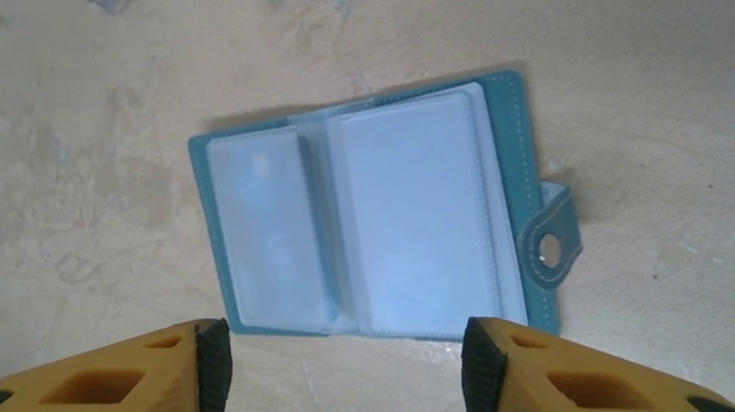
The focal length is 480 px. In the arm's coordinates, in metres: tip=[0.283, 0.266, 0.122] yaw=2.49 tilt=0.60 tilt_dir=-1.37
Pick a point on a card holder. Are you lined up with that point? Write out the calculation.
Card holder: pixel (385, 214)
Going straight down, the gripper lands at: (470, 237)
Error right in the image ≈ -0.035 m
Error up in the image ≈ 0.007 m
Image right, in the arm's axes = (cos(yaw), sin(yaw)) = (cos(2.49), sin(2.49)) = (-0.795, 0.606)
Image up, in the arm's axes = (-sin(yaw), cos(yaw)) = (-0.606, -0.795)
Move = error right · image right + error up · image up = -0.035 · (-0.795, 0.606) + 0.007 · (-0.606, -0.795) = (0.024, -0.027) m
Target = tip + move = (0.283, 0.266) + (0.024, -0.027) = (0.307, 0.239) m
Length of the move = √(0.024² + (-0.027)²) = 0.036 m
Lined up (within 0.02 m)? 0.036 ≥ 0.02, so no
